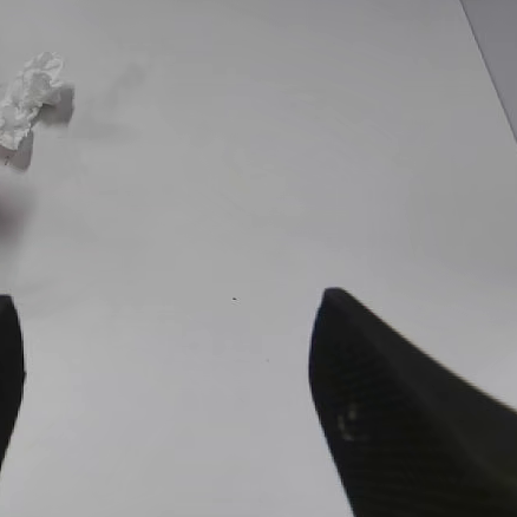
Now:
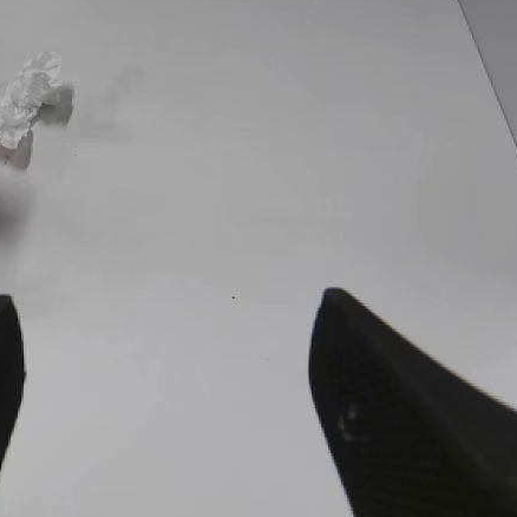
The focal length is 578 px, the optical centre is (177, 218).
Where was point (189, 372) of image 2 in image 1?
[190, 373]
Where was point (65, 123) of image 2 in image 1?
[66, 123]
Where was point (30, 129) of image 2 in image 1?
[30, 129]
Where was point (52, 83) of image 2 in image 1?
[53, 83]
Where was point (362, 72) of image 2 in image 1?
[364, 72]
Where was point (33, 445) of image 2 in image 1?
[34, 447]
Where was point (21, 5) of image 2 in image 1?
[22, 5]
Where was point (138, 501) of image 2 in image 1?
[139, 503]
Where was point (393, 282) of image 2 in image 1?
[395, 283]
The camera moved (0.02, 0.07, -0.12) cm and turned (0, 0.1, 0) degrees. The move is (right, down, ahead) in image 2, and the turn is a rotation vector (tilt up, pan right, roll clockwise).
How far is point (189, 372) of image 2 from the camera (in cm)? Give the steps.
In image 1: (190, 373)
Lens distortion: small
With the camera's turn undone = (190, 373) rotated by (0, -0.1, 0) degrees = (189, 373)
Shift in y = 373 - 372 = 1 px, too small to triangulate
Depth ≈ 32.9 cm
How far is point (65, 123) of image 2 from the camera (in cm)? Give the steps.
In image 1: (66, 123)
Lens distortion: small
With the camera's turn undone = (66, 123) rotated by (0, -0.1, 0) degrees = (65, 123)
Shift in x = 65 - 65 = 0 px, too small to triangulate
Depth ≈ 44.6 cm
